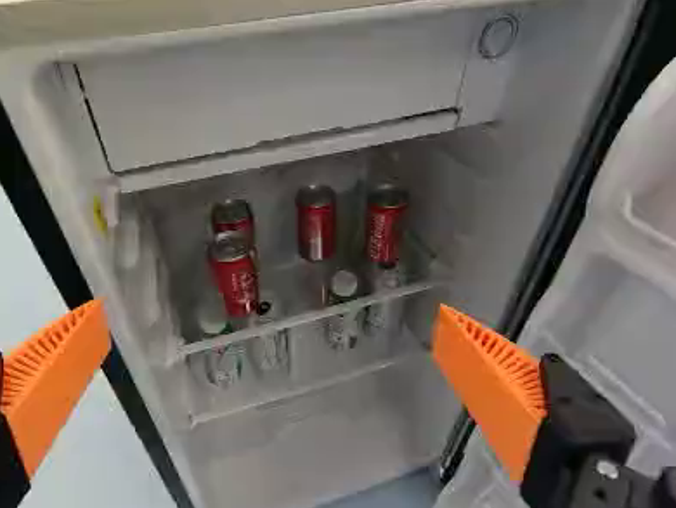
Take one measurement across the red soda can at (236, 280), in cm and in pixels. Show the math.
Physical span ~ 11.5 cm
Edges: (224, 232), (245, 316)
Span in the image = sqrt((245 - 224)**2 + (316 - 232)**2) = 87 px
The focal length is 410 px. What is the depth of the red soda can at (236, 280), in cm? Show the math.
Distance from the camera = focal length * physical span / span in the image = 410 * 11.5 / 87 = 54.2 cm
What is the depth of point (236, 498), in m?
0.706
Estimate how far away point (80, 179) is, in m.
0.284
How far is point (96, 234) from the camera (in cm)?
29.9
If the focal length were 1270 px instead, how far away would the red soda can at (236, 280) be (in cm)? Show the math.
Distance from the camera = focal length * physical span / span in the image = 1270 * 11.5 / 87 = 167.9 cm
